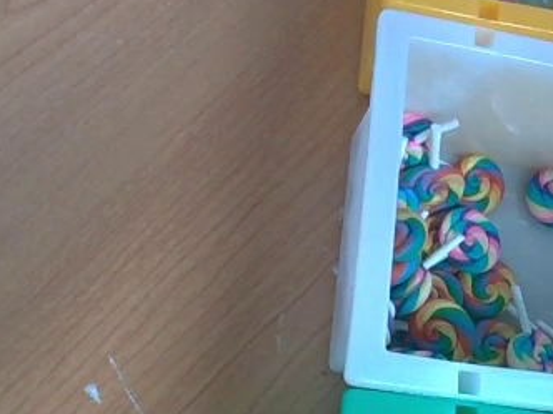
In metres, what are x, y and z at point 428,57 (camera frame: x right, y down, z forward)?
(0.051, -0.050, 0.221)

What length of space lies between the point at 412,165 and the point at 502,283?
0.199 feet

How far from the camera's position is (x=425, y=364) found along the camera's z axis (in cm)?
18.0

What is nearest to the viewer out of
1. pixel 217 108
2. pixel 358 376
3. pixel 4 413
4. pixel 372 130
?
pixel 358 376

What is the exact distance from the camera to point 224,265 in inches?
10.26

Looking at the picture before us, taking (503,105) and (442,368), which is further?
(503,105)

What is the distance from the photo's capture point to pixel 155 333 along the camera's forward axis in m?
0.25

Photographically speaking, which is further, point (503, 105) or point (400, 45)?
point (503, 105)

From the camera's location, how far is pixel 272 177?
27.5 centimetres

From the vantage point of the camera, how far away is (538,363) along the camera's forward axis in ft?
0.82

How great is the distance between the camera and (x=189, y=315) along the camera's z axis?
0.25 meters

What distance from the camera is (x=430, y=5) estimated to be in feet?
0.71

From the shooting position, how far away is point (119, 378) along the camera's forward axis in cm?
24.2

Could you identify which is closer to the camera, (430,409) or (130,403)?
(430,409)

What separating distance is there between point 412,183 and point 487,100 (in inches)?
1.66

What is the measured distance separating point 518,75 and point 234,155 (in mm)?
115

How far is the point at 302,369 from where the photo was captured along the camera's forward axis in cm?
25.2

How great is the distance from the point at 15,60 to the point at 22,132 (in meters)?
0.03

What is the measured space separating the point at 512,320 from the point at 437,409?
0.323 feet

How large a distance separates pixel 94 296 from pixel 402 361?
5.02 inches

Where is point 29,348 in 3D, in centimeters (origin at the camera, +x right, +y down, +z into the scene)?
(-9.3, 5.3, 24.1)

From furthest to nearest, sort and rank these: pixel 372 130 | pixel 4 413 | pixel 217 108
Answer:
pixel 217 108 → pixel 4 413 → pixel 372 130

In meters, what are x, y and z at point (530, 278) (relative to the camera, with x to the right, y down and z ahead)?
(0.108, 0.031, 0.274)
